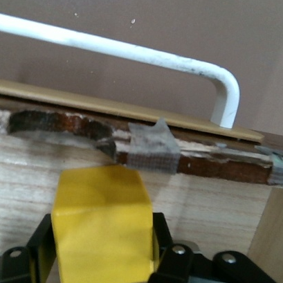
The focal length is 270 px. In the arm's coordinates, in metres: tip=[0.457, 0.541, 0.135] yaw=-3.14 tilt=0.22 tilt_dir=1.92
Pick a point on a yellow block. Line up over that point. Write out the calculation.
Yellow block: pixel (99, 227)
Where the gripper would land: (104, 225)
Error right in the picture ≈ -0.002 m
Error up in the picture ≈ 0.018 m
Picture right, in the arm's axes = (cos(yaw), sin(yaw)) = (cos(-3.14), sin(-3.14)) = (-1.000, -0.002)
Picture up, in the arm's axes = (-sin(yaw), cos(yaw)) = (0.002, -1.000)
Move = error right * picture right + error up * picture up = -0.002 * (-1.000, -0.002) + 0.018 * (0.002, -1.000) = (0.002, -0.018) m
Target = tip + move = (0.457, 0.541) + (0.002, -0.018) = (0.459, 0.523) m
Distance to move = sqrt(0.002^2 + (-0.018)^2) = 0.018 m
Lined up to begin with (within 0.02 m)? 0.018 < 0.02, so yes
